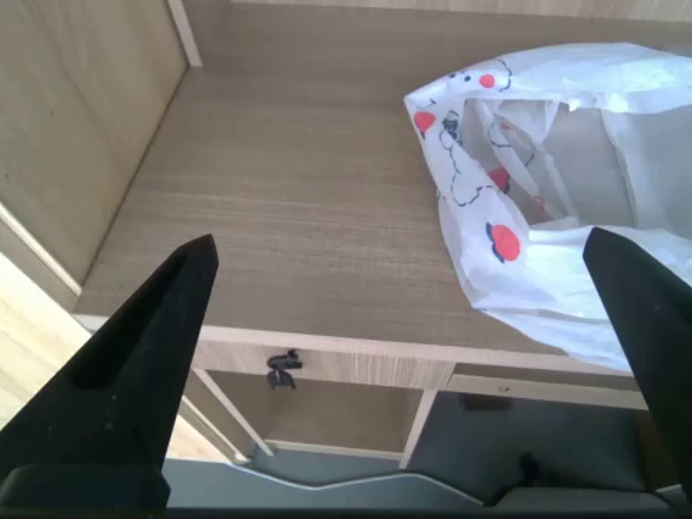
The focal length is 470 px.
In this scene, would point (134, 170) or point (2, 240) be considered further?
point (134, 170)

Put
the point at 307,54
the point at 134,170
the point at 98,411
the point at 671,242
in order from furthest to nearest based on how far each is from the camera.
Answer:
the point at 307,54, the point at 134,170, the point at 671,242, the point at 98,411

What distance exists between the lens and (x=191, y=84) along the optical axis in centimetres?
54.8

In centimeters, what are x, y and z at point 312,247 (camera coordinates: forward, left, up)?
(41.6, 3.0, 1.0)

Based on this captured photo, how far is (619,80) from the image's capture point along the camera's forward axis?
41.1 cm

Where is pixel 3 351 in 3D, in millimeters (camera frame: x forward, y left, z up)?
(492, 351, -94)

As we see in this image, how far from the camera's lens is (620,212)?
1.405 ft

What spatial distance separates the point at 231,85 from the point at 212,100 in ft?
0.10

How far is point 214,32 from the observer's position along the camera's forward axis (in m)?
0.59

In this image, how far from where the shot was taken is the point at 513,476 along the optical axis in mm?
955

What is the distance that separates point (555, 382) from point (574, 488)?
2.125 ft

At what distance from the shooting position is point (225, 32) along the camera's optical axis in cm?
60.8

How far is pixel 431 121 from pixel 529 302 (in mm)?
162

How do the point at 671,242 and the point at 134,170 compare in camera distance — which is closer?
the point at 671,242

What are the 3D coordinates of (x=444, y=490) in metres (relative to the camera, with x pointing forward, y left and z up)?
(0.946, -0.197, -0.465)

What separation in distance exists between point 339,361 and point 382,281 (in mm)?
96

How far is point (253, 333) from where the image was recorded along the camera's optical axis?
37.5 centimetres

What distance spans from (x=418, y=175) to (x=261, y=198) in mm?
151

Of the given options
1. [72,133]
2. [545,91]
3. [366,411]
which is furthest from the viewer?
[366,411]

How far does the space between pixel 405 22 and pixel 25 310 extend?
537 millimetres

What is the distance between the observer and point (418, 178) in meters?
0.46

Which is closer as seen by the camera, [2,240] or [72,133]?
[2,240]

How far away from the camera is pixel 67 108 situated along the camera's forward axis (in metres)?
0.37
